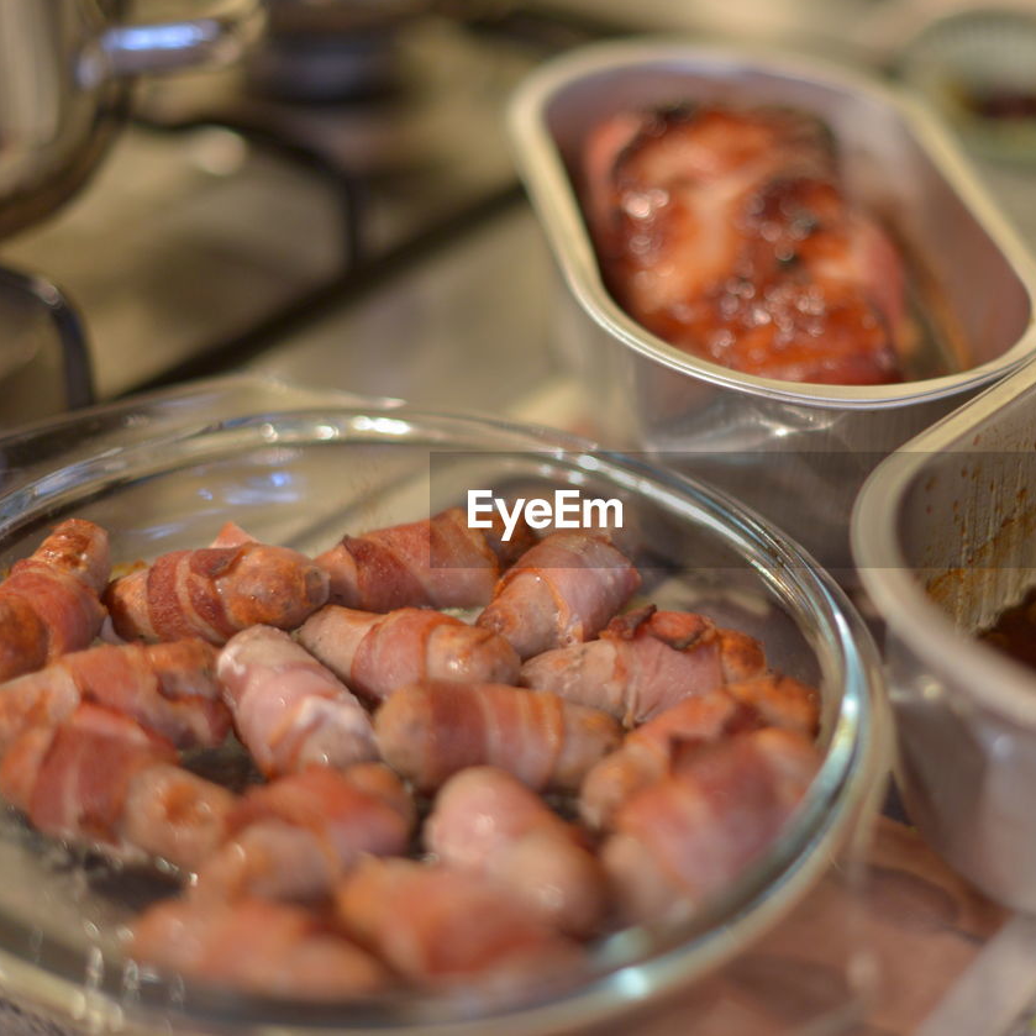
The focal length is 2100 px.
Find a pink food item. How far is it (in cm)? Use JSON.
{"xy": [745, 242], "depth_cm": 73.3}
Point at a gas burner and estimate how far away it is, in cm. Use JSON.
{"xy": [327, 67], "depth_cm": 92.4}
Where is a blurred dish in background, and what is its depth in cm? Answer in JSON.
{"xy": [1031, 84], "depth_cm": 95.8}
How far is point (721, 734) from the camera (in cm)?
54.2
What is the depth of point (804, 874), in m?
0.513
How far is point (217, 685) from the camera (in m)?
0.563
